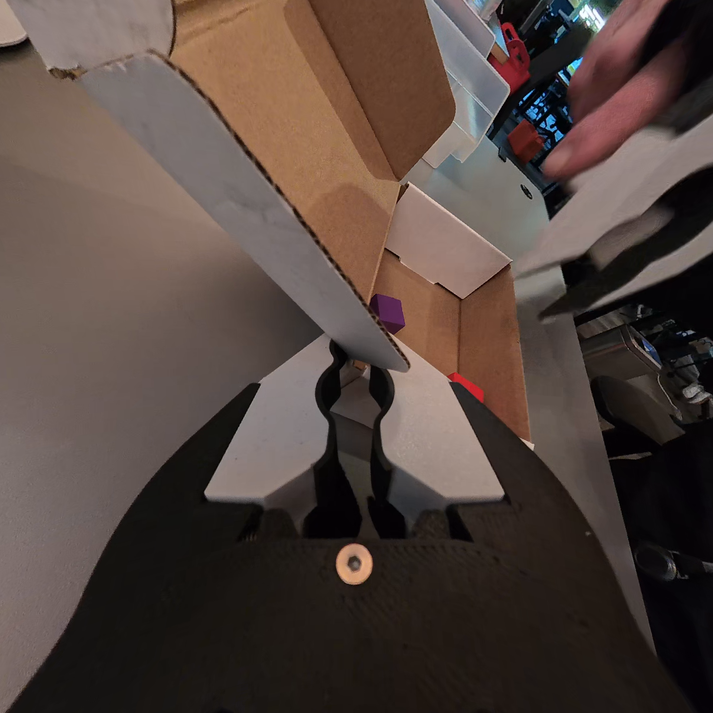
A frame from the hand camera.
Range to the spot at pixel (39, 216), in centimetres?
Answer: approx. 13.1cm
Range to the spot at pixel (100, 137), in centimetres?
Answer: approx. 16.0cm
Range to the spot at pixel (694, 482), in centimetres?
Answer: approx. 29.0cm
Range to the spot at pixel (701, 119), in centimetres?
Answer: approx. 10.2cm
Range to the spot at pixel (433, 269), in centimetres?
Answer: approx. 25.5cm
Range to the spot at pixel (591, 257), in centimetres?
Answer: approx. 17.3cm
